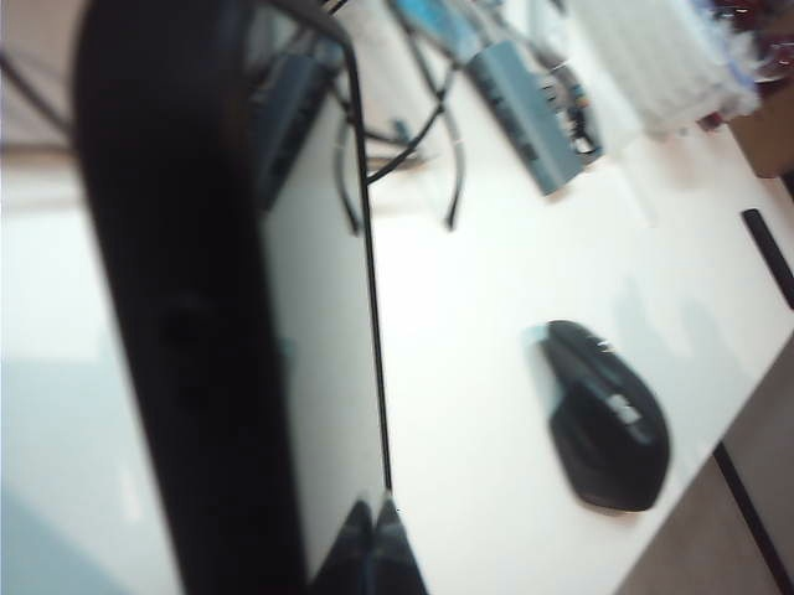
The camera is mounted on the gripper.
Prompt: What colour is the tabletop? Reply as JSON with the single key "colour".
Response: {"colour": "white"}

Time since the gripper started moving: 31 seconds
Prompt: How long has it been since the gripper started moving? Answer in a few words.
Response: 31 seconds

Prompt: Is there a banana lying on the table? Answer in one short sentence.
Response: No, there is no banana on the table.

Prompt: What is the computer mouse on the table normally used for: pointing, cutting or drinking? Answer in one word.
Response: Pointing

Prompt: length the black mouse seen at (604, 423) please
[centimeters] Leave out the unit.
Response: 10.0

